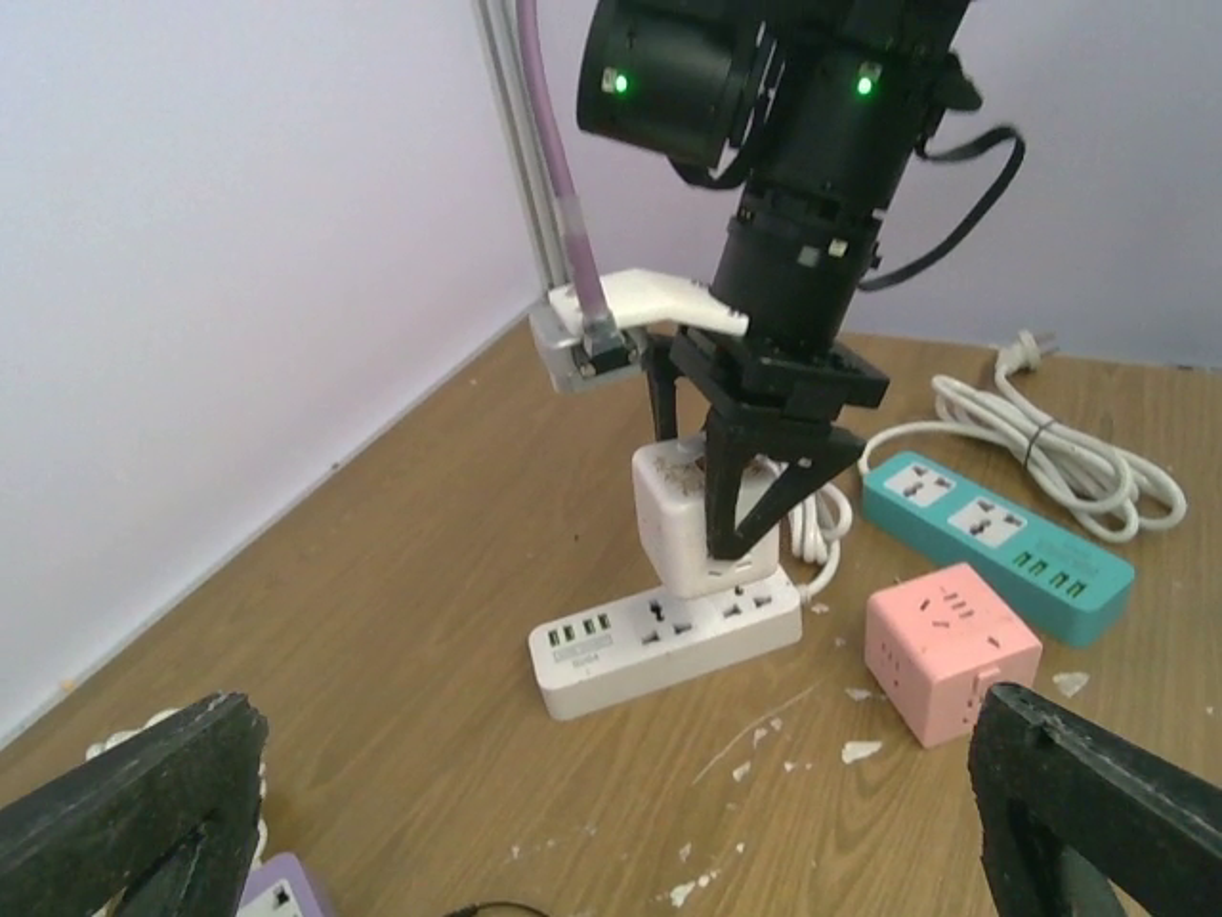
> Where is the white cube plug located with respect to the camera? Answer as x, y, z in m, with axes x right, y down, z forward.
(0.028, 0.001, 0.345)
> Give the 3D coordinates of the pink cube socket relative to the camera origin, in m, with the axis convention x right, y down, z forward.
(0.162, 0.083, 0.360)
